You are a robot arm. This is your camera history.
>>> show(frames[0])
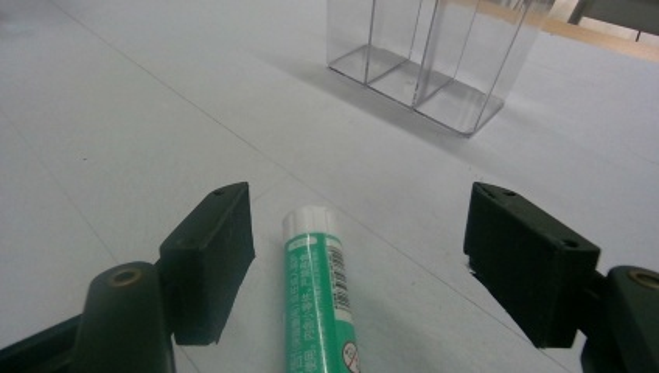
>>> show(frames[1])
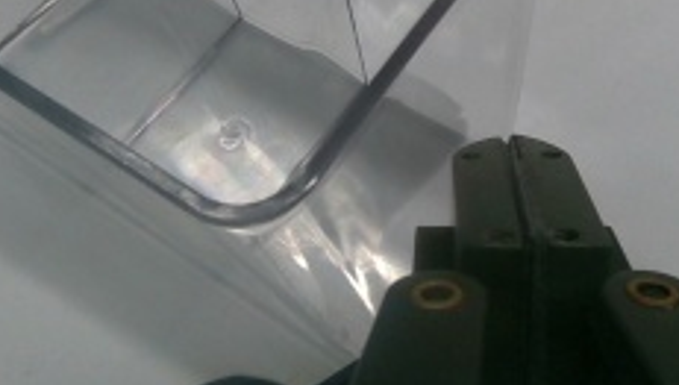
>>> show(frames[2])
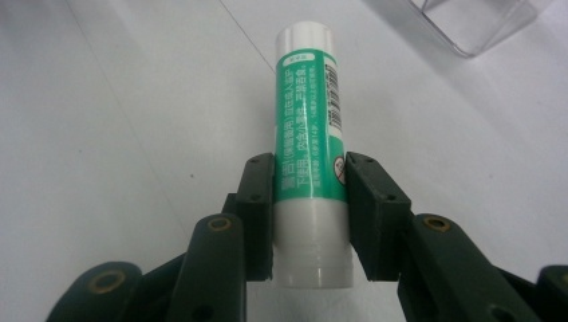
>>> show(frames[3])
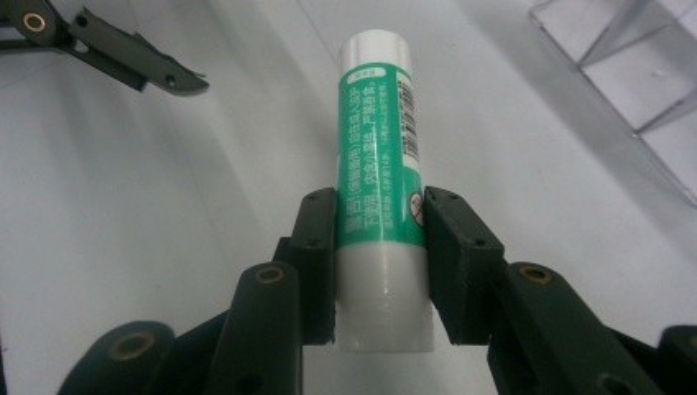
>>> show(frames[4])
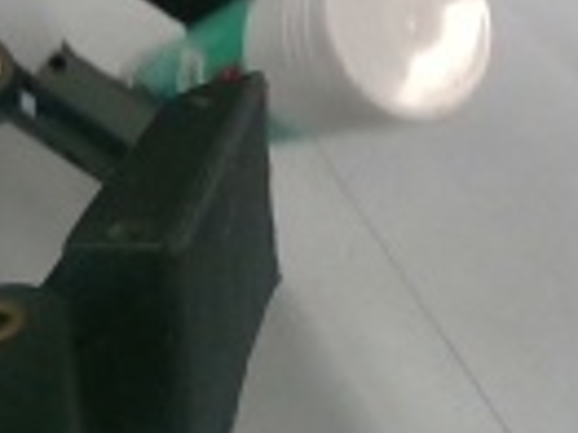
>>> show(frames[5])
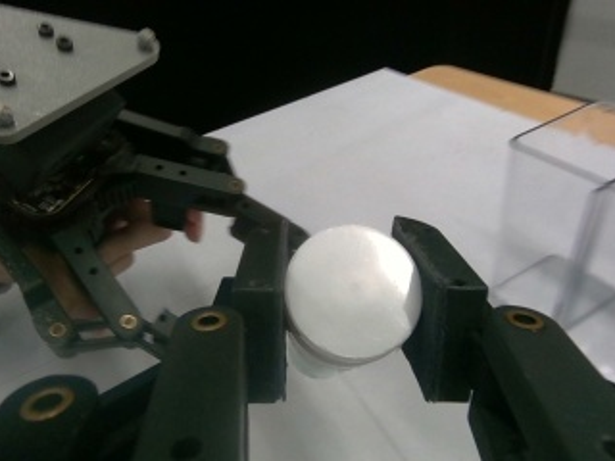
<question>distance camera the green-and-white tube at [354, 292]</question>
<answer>8.2cm</answer>
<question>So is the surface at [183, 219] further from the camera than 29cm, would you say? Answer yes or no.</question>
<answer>no</answer>
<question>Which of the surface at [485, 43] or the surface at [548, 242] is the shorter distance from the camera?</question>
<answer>the surface at [548, 242]</answer>
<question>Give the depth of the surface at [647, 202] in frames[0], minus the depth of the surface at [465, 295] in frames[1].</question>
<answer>11.4cm</answer>
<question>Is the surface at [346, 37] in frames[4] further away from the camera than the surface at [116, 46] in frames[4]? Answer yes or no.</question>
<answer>no</answer>
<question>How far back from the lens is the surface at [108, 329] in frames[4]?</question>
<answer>7.9cm</answer>
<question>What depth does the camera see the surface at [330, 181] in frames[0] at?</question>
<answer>19.0cm</answer>
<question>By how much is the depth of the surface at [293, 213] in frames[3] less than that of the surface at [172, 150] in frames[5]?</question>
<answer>2.6cm</answer>
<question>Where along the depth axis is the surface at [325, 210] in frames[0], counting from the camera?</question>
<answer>14.7cm</answer>
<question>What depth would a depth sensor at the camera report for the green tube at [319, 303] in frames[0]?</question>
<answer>11.8cm</answer>
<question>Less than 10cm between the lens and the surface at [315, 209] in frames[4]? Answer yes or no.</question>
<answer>no</answer>
